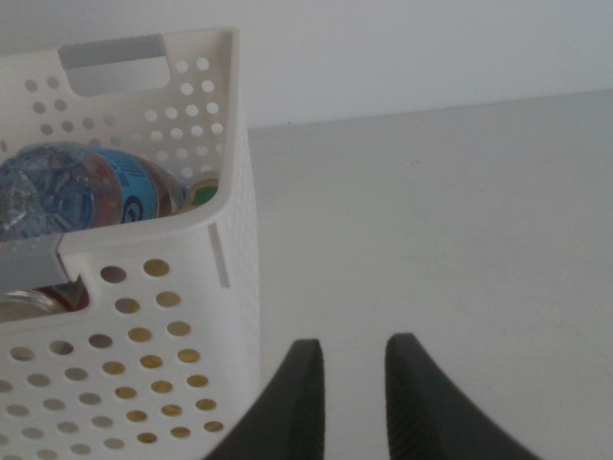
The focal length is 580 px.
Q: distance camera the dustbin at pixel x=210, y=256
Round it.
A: Somewhere near 22 cm.
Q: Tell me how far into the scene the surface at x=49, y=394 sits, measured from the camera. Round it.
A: 25 cm.
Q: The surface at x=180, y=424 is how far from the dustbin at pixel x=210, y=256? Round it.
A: approx 10 cm
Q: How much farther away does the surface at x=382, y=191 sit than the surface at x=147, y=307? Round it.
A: The gap is 24 cm.
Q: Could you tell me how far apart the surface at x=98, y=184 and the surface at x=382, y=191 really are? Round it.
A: Roughly 23 cm in a straight line.
